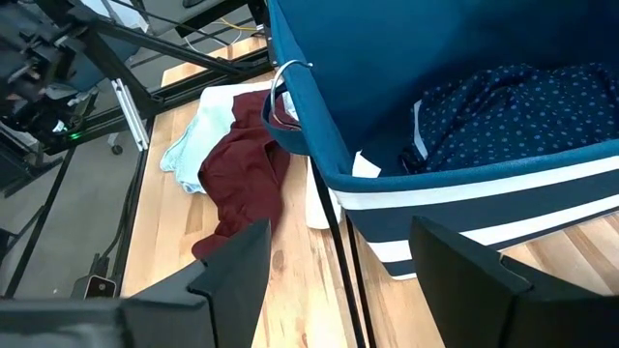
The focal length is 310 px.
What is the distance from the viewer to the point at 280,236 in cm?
44.6

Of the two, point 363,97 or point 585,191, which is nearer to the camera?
point 585,191

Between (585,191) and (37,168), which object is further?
(37,168)

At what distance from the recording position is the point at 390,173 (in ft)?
1.452

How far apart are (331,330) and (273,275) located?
4.13 inches

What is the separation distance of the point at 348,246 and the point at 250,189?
177 millimetres

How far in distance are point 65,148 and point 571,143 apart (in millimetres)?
1000

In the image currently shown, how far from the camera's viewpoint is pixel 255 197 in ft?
1.552

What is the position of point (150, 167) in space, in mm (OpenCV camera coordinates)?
(-333, -15, 625)

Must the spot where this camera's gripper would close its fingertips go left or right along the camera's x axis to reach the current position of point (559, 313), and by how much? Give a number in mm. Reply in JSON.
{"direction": "right", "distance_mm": 28}

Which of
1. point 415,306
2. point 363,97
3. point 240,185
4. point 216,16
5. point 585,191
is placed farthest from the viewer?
point 216,16

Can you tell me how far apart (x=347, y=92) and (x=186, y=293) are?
0.387m

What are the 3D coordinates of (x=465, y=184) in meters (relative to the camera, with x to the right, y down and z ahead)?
(0.071, 0.004, 0.148)

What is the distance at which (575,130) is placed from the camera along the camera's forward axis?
326 millimetres

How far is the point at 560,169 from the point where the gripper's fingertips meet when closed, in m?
0.108

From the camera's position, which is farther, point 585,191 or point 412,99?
point 412,99

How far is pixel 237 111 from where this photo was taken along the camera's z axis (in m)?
0.510

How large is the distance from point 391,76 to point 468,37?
0.109 m

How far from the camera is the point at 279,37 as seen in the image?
25.0cm

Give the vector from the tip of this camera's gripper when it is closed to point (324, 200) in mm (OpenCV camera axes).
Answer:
(-3, 4, 170)

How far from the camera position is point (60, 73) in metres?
0.565

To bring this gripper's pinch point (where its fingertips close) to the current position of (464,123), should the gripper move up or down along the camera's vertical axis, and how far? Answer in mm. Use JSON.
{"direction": "up", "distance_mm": 83}

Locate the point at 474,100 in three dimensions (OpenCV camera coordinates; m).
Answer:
(0.196, -0.093, 0.386)

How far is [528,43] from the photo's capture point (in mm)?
413

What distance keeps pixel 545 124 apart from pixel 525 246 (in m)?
0.136

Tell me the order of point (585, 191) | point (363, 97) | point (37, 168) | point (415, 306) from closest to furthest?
point (585, 191)
point (415, 306)
point (363, 97)
point (37, 168)

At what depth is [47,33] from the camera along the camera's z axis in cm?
53.5
